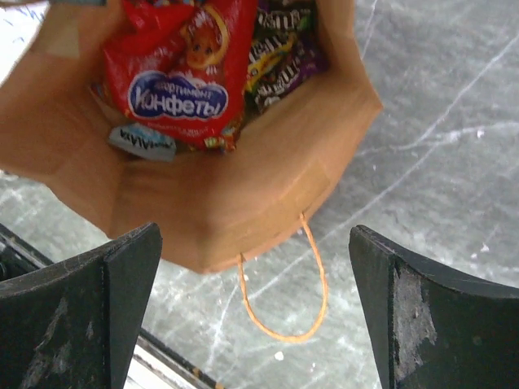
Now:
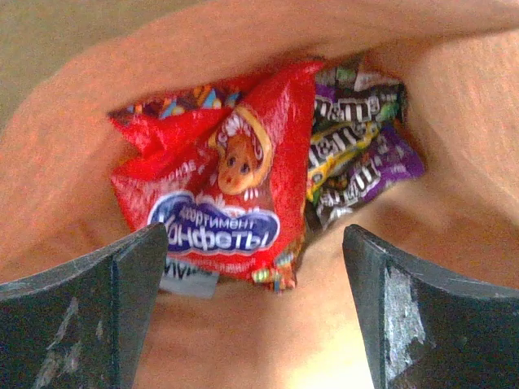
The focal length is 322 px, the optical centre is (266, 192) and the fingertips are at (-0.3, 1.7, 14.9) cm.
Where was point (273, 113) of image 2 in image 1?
[230, 10]
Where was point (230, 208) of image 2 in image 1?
[196, 80]
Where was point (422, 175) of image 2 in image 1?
[327, 70]
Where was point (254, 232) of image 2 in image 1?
[210, 102]
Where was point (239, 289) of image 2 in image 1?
[192, 156]
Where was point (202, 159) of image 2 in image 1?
[172, 47]
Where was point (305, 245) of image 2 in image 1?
[243, 125]
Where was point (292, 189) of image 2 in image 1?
[238, 72]
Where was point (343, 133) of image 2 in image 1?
[272, 39]
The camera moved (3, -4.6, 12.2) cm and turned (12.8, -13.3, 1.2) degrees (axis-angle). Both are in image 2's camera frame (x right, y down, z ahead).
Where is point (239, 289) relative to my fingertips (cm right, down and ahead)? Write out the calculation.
Same point in image 1: (192, 156)
Lens distortion: small
Corrected for the turn = (192, 156) rotated by (-12.8, 13.3, -1.2) degrees = (268, 229)
Parallax in y = 229 - 289 = -60 px
Pixels from centre = 229 - 192 = 37 px
Depth = (focal length · move down - pixels from centre · move ahead) / parallax = (322 · (-4.6) - 37 · 12.2) / (-60) = (-1481.2 - 451.4) / (-60) = -1932.6 / (-60) = 32.2 cm
Right of the camera = (x - centre x) · depth / focal length = (239 - 266) · 32.2 / 322 = -2.7 cm
Down from the camera = (y - centre y) · depth / focal length = (289 - 192) · 32.2 / 322 = 9.7 cm
Offset = (right, down, depth) - fingertips = (-2.7, 9.7, 32.2) - (-0.3, 1.7, 14.9) = (-2.4, 8.0, 17.3) cm
Would the fingertips close on that exact spot? no
